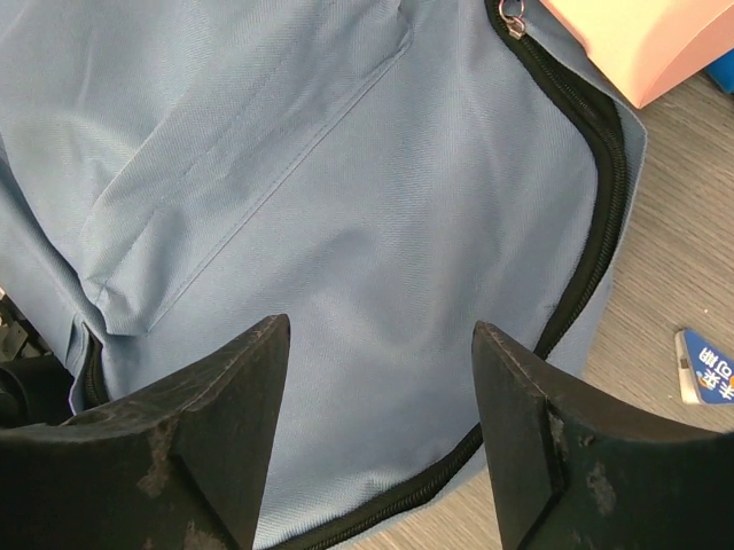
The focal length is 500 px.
Query: please estimate depth for the fabric at (301,195)
Result: 25.7 centimeters.
Query: please estimate depth for the curved zipper at (598,206)
Result: 20.0 centimeters.
Query: please estimate depth for the small blue triangular card at (721,374)
Result: 24.0 centimeters.
